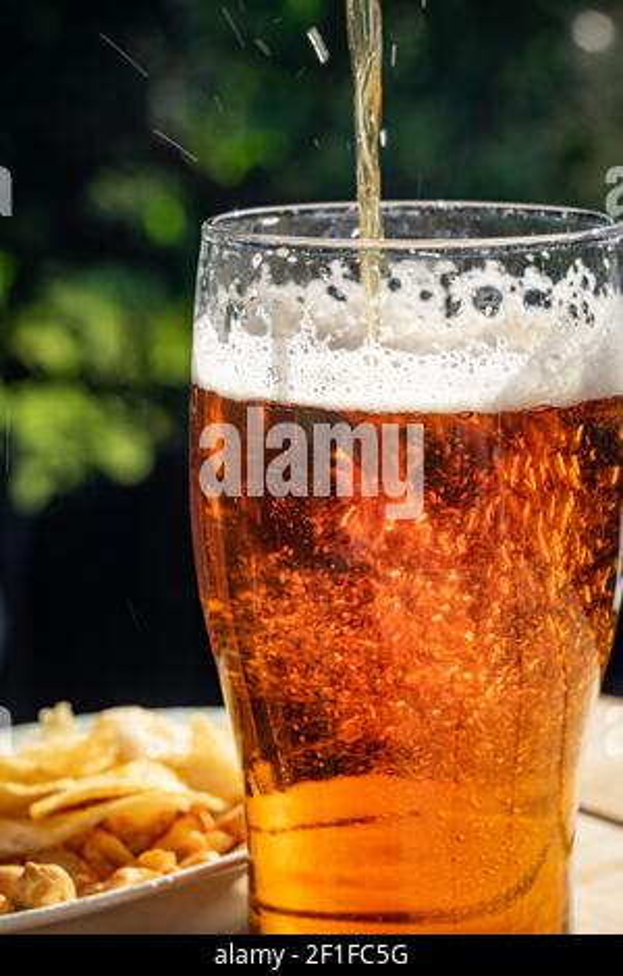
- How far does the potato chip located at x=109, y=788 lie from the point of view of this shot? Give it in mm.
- approximately 871 mm
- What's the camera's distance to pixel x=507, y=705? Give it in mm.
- approximately 799 mm
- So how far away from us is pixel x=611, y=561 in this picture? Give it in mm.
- approximately 820 mm
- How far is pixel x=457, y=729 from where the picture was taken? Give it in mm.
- approximately 797 mm
